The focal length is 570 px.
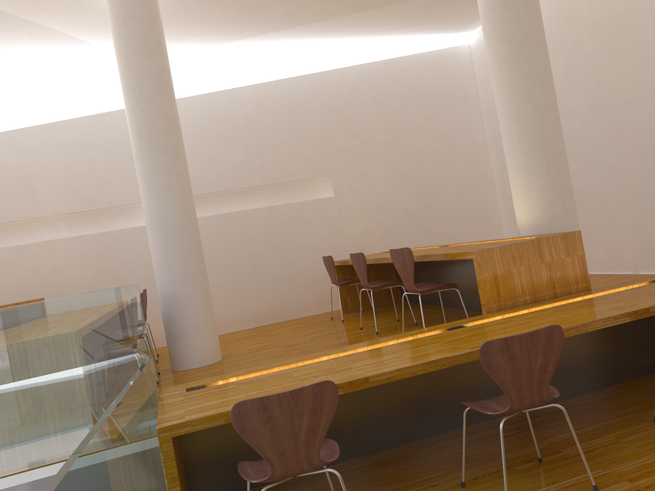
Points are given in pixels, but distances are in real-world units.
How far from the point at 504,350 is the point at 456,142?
18.5ft

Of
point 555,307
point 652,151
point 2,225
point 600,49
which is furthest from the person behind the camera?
point 2,225

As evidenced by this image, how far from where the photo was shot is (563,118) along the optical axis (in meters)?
6.11

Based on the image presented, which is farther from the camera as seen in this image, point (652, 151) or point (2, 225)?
point (2, 225)

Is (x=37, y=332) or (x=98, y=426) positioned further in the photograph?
(x=37, y=332)

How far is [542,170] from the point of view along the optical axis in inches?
160

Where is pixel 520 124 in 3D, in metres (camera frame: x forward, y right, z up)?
(4.10, 1.40, 0.87)

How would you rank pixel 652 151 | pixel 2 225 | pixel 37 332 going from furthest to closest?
pixel 2 225
pixel 652 151
pixel 37 332

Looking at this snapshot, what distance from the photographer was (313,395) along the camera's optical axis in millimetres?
2006

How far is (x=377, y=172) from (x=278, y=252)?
1.62 metres

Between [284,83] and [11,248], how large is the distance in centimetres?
358

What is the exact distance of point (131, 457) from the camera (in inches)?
77.6

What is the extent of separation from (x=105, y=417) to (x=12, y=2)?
14.9ft

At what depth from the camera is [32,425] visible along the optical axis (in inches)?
105

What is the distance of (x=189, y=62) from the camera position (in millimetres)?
6731

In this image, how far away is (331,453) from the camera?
85.1 inches

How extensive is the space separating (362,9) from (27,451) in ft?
16.9

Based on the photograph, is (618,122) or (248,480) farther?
(618,122)

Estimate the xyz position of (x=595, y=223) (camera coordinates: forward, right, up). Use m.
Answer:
(5.93, 2.80, 0.23)

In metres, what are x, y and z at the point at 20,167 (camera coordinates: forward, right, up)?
(6.10, -3.30, 0.84)

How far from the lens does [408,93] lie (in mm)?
7320

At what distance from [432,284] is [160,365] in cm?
258

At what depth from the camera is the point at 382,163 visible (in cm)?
718
